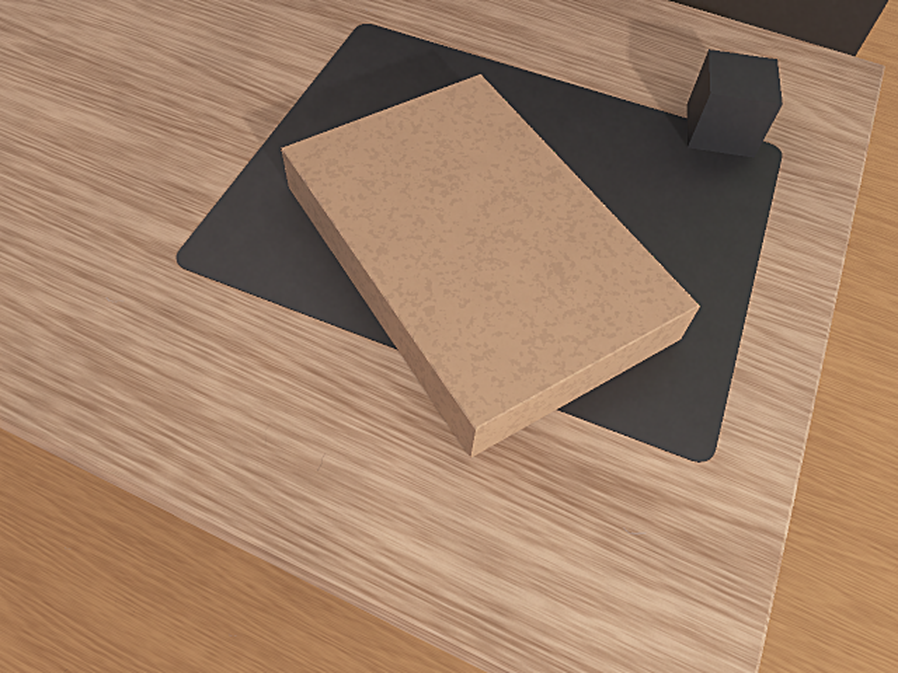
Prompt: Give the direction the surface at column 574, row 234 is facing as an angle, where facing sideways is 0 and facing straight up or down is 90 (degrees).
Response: 90

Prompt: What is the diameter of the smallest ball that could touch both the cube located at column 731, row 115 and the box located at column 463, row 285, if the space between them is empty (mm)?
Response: 107

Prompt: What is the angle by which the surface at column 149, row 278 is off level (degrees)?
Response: 0

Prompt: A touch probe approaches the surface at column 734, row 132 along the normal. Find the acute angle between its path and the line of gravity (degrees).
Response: 90

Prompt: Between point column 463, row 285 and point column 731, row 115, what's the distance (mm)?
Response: 223

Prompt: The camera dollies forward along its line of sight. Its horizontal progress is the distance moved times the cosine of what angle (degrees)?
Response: 57

